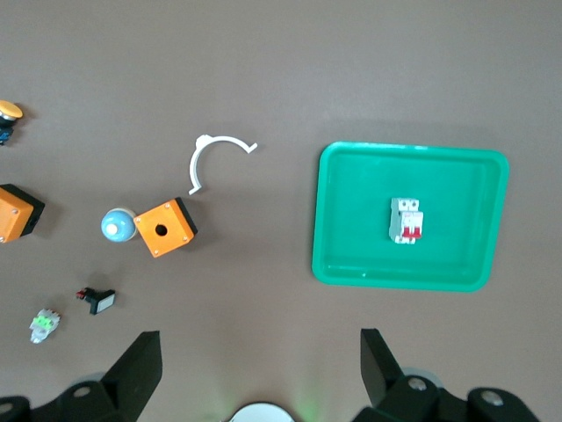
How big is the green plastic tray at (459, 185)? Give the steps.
True size ~ 32.7 cm
Edge pixels: (316, 211), (499, 223)
Size in pixels = sqrt((499 - 316)**2 + (223 - 211)**2) = 183 px
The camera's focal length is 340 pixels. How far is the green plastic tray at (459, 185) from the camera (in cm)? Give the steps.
Depth = focal length * true size / size in pixels = 340 * 32.7 / 183 = 60.8 cm
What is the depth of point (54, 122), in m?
0.613
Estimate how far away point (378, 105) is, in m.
0.595
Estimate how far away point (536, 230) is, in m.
0.635
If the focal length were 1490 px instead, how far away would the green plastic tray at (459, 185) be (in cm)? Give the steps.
Depth = focal length * true size / size in pixels = 1490 * 32.7 / 183 = 266.2 cm
